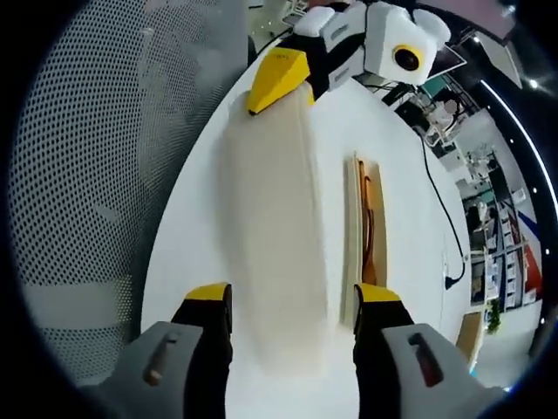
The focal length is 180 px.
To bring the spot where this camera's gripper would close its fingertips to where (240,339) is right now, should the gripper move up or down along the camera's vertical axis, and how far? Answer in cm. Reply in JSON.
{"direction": "down", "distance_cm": 5.9}

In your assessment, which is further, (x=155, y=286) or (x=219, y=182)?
(x=219, y=182)

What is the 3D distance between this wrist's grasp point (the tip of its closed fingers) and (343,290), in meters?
0.084

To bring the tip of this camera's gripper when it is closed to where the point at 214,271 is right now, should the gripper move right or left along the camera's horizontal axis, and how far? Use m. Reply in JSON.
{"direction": "left", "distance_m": 0.071}

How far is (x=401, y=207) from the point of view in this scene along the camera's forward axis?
296mm

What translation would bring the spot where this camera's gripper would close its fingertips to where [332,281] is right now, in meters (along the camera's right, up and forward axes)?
(0.037, -0.026, 0.054)

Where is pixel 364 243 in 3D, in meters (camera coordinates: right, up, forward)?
(0.093, -0.046, 0.209)

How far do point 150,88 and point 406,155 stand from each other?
0.523 meters

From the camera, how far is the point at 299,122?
105 mm

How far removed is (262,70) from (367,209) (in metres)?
0.206

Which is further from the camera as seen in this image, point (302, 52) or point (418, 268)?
point (418, 268)

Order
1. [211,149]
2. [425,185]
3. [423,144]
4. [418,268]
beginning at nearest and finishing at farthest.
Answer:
[211,149]
[418,268]
[425,185]
[423,144]

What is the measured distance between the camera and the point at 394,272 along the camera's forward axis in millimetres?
232

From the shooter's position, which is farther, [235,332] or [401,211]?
[401,211]

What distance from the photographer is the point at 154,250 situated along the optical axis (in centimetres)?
11.9

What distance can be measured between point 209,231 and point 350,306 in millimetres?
167

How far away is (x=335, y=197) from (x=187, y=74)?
0.225 meters

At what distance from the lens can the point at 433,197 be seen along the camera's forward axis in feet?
1.367

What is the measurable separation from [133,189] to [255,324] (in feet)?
0.511

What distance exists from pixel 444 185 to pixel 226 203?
0.786 meters

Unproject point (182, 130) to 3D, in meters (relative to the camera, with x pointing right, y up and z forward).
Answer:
(-0.116, 0.083, 0.168)

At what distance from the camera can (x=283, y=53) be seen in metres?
0.082

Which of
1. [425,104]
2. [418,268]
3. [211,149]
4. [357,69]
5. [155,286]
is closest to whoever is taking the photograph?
[155,286]

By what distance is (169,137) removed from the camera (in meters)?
0.152

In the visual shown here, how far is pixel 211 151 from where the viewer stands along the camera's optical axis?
0.172 m

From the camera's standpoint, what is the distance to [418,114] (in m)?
1.773

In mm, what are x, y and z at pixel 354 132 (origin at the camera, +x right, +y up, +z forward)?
(122, 134, 304)
